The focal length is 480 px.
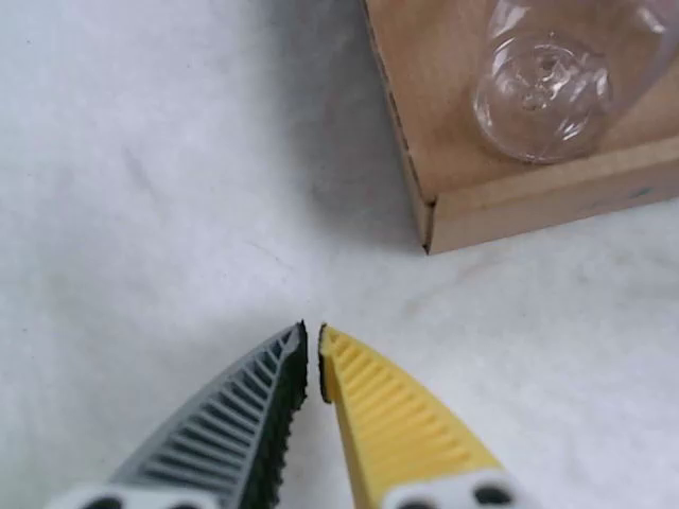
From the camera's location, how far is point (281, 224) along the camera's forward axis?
17.9cm

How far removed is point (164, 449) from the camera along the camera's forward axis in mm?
88

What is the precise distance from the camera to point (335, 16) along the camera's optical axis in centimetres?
19.4

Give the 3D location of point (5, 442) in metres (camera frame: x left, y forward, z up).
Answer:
(0.123, 0.176, -0.069)

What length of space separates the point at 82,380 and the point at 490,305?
5.86 inches

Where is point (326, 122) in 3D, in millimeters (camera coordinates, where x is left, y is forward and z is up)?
(5, 186, 52)

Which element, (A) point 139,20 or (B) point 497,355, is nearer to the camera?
(B) point 497,355

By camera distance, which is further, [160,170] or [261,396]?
[160,170]

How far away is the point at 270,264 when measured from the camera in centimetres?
17.5

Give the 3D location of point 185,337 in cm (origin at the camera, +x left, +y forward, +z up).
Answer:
(5.6, 17.4, -2.9)

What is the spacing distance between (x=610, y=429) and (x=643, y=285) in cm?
4.6

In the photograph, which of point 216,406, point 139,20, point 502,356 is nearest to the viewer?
point 216,406

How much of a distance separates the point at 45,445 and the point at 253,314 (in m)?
0.090

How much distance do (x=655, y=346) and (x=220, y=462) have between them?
0.443ft

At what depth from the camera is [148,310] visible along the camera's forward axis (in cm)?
17.9

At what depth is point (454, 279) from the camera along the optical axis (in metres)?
0.164

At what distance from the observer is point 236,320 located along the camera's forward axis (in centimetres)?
17.2

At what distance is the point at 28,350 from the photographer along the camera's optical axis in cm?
18.2

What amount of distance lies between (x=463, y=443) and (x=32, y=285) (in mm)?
177

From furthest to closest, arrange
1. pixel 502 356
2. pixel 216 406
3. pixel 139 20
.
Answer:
pixel 139 20, pixel 502 356, pixel 216 406

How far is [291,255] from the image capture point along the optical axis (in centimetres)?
17.4

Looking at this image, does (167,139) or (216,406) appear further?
(167,139)

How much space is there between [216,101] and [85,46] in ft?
0.236
